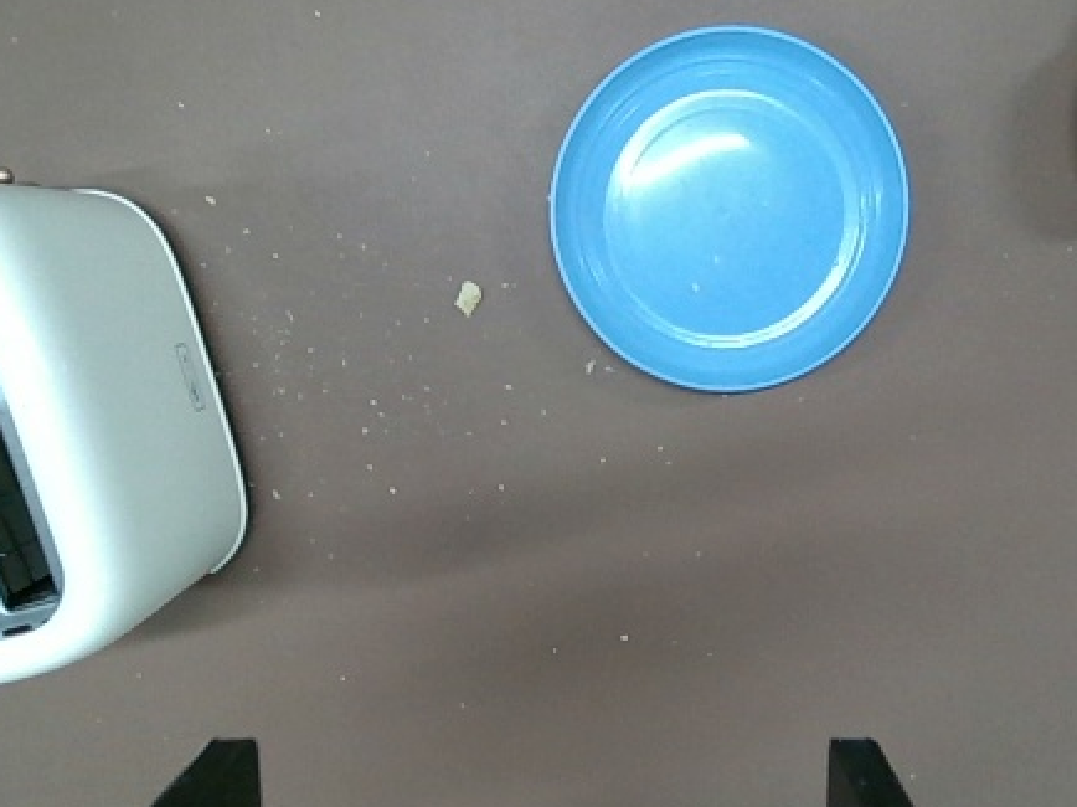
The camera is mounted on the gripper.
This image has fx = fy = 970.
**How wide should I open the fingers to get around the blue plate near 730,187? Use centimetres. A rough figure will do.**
20 cm

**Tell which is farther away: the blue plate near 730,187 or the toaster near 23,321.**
The blue plate

